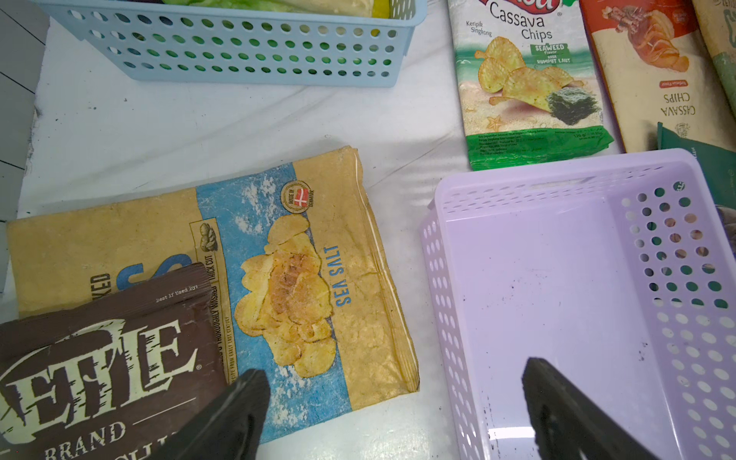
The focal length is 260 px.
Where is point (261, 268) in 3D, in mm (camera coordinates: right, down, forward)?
(-101, 30, 219)

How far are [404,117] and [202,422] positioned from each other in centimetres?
28.1

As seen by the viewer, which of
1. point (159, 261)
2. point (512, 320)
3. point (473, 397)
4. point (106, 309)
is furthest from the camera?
point (512, 320)

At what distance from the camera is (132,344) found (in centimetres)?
17.8

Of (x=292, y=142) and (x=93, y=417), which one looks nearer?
(x=93, y=417)

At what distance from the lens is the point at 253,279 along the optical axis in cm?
21.7

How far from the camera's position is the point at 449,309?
0.651ft

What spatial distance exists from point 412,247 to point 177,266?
20.6 centimetres

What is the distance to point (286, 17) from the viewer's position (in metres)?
0.200

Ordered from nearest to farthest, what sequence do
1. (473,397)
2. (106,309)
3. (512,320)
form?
(473,397) < (106,309) < (512,320)

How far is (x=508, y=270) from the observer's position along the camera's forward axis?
263 mm

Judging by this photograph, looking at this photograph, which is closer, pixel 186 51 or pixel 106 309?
pixel 106 309

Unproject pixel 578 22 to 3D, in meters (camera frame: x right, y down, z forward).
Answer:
(0.250, -0.249, 0.328)

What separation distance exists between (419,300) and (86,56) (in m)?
0.385

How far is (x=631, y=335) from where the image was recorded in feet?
0.859

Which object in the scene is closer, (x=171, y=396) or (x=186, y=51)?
(x=171, y=396)

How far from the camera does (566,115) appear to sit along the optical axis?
0.992ft

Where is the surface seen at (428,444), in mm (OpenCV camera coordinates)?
(42, 178, 230)

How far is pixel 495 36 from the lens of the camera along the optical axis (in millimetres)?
307

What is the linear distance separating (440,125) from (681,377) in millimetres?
318

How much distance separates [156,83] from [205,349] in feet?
0.793

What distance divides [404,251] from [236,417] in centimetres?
19.7

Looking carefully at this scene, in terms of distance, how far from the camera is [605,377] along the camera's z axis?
254 millimetres
